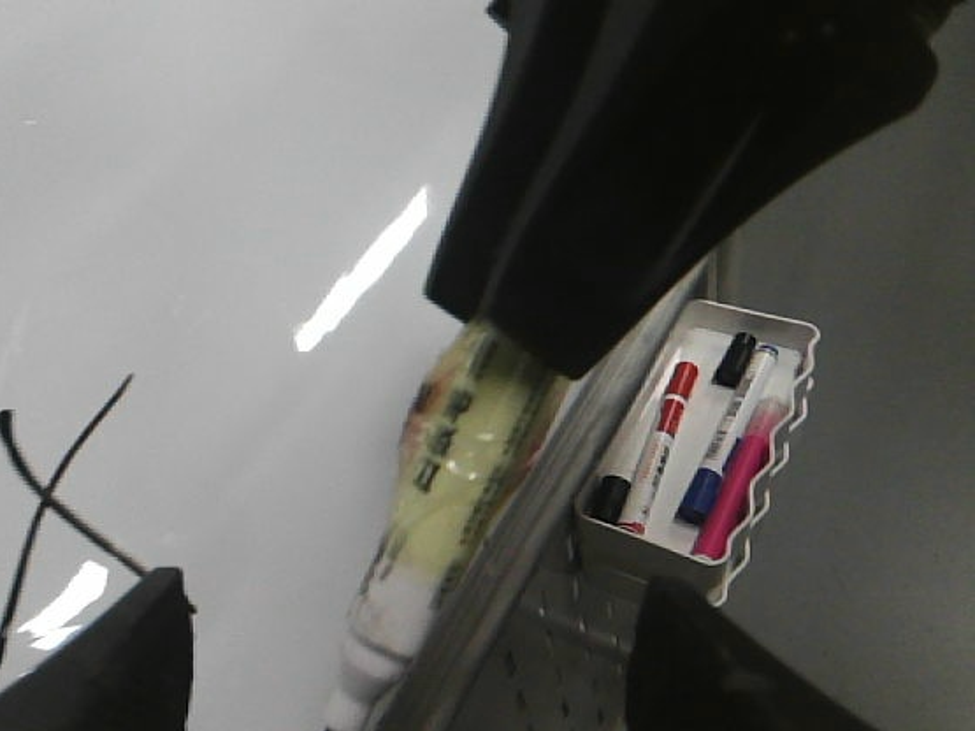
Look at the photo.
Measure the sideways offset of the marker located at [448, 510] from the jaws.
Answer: 0.3 inches to the right
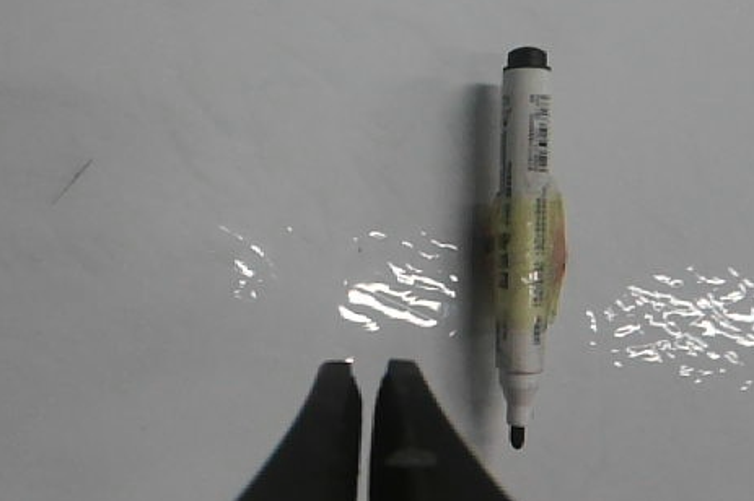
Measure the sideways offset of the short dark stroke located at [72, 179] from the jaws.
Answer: 3.6 inches to the left
